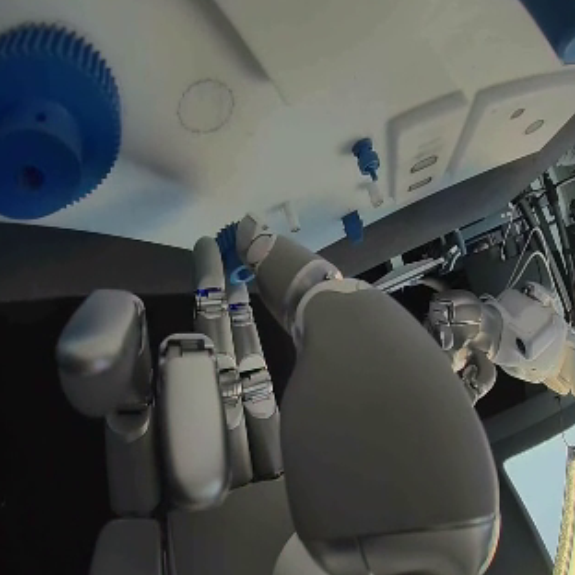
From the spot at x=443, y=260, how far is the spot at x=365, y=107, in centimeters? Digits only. 152
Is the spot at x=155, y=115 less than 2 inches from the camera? No.
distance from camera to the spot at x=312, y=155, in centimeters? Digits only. 15
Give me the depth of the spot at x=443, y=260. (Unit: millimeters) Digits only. 1346
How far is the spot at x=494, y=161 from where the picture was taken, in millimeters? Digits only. 215
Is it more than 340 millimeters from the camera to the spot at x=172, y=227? No.
